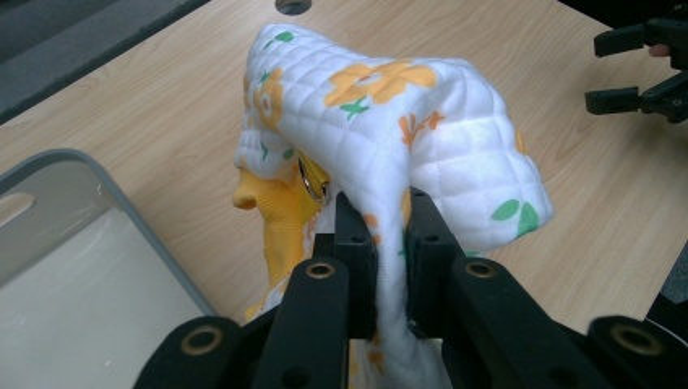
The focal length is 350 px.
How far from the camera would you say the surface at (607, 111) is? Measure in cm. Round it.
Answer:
The depth is 33 cm.
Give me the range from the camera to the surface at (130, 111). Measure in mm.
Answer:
390 mm from the camera.
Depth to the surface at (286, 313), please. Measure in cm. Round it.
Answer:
Depth: 6 cm.
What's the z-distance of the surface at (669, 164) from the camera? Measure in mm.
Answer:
363 mm, roughly.
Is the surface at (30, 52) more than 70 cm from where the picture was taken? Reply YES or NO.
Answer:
YES
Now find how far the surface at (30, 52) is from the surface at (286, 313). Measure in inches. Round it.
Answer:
Around 66 in.
